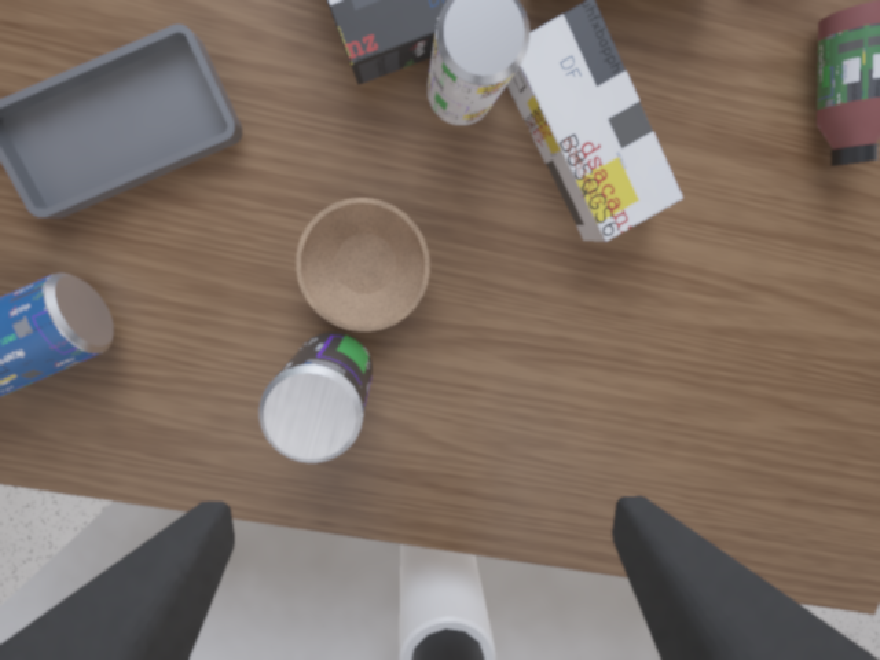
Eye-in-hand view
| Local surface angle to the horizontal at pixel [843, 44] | 59° |
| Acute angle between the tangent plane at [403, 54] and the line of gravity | 0° |
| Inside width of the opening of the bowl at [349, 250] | 95 millimetres |
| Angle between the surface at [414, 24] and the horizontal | 0° |
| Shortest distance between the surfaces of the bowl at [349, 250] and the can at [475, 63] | 78 millimetres |
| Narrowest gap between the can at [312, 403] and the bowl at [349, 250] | 10 millimetres |
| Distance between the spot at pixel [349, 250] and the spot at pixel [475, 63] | 187 millimetres |
